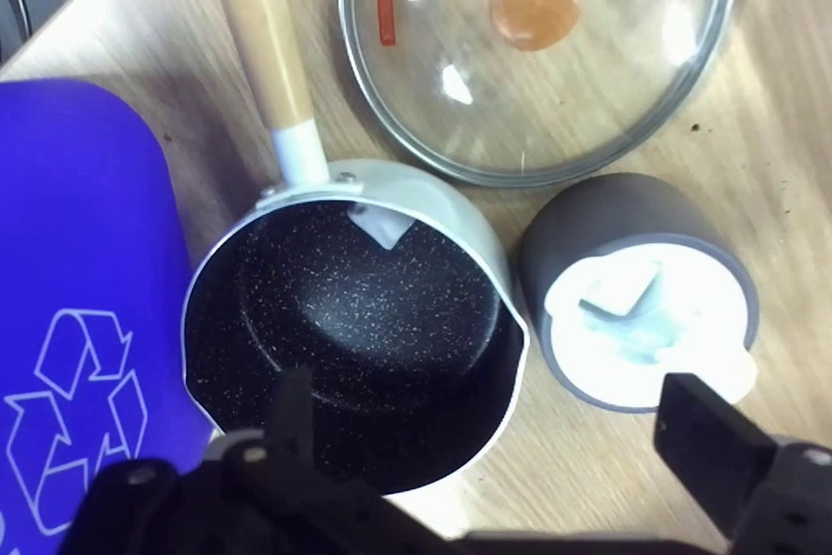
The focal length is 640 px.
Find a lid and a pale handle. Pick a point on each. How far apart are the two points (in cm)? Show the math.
Lid: at (522, 88), depth: about 31.6 cm
Pale handle: at (271, 29), depth: about 24.4 cm
Offset in the image plane: about 11.3 cm
Depth offset = 31.6 - 24.4 = 7.2 cm
Distance = sqrt(offset in the image plane^2 + depth offset^2) = sqrt(11.3^2 + 7.2^2) = 13.4 cm
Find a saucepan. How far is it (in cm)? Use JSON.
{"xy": [353, 283], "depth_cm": 37.3}
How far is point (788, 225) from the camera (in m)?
0.327
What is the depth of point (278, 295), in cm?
38.5
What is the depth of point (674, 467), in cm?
15.1
